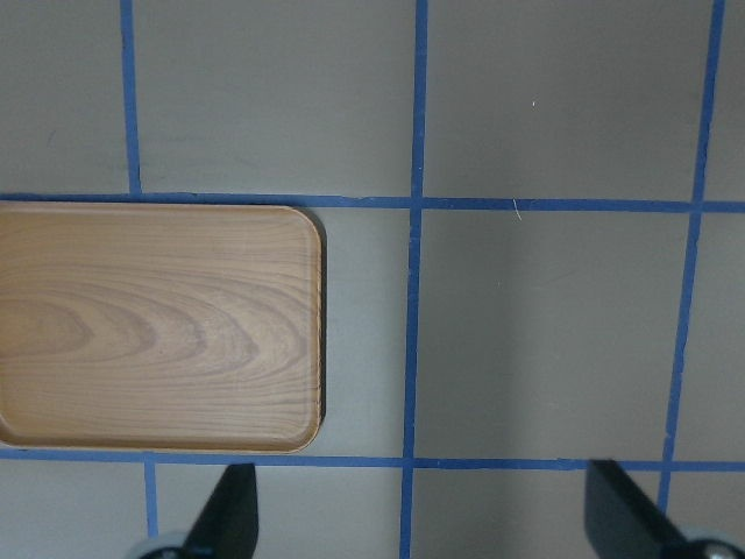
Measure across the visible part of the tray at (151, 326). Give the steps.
True size ≈ 22.6 cm
Edges: (160, 450), (164, 205)
Size in pixels = √((164 − 160)² + (450 − 205)²) = 245 px
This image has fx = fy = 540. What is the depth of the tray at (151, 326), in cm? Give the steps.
Depth = focal length × true size / size in pixels = 540 × 22.6 / 245 = 49.8 cm
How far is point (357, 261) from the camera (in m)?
0.47
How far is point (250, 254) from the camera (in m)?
0.47
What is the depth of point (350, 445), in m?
0.50
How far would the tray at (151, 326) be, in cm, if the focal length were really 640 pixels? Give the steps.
Depth = focal length × true size / size in pixels = 640 × 22.6 / 245 = 59.0 cm
